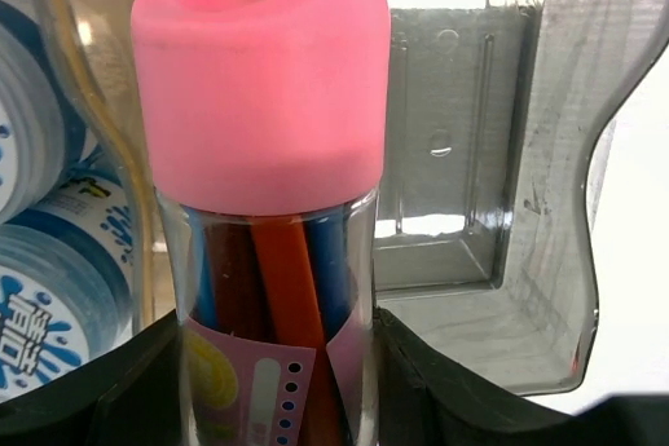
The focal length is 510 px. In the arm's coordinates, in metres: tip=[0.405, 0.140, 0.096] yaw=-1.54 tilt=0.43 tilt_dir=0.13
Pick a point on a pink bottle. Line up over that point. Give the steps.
Pink bottle: pixel (264, 84)
Going straight down, the gripper lands at: (279, 317)
Offset right in the picture ≈ 0.003 m
Offset up in the picture ≈ 0.070 m
Picture right, in the arm's axes = (cos(yaw), sin(yaw)) = (cos(-1.54), sin(-1.54)) = (0.031, -1.000)
Picture up, in the arm's axes = (-sin(yaw), cos(yaw)) = (1.000, 0.031)
Move = offset right · picture right + offset up · picture up = 0.003 · (0.031, -1.000) + 0.070 · (1.000, 0.031) = (0.070, -0.001) m
Target = tip + move = (0.405, 0.140) + (0.070, -0.001) = (0.475, 0.139) m
Length of the move = √(0.070² + (-0.001)²) = 0.070 m
Lined up before the move (within 0.02 m)? 0.070 ≥ 0.02, so no
